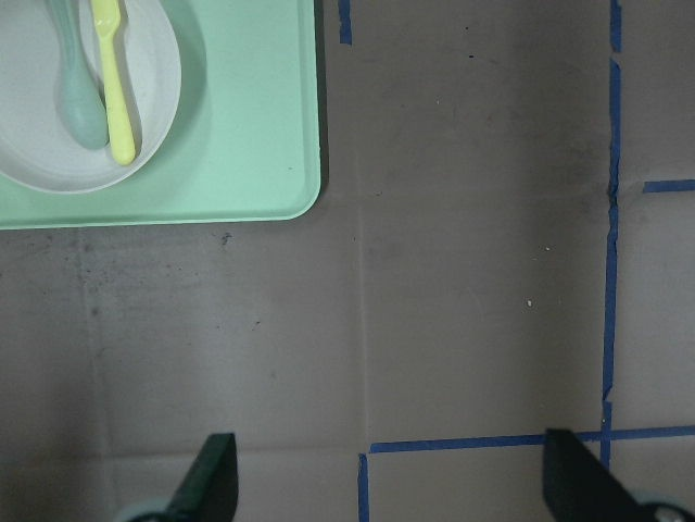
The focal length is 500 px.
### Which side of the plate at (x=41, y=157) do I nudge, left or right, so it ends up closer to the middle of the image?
left

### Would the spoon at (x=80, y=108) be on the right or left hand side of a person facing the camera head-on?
right

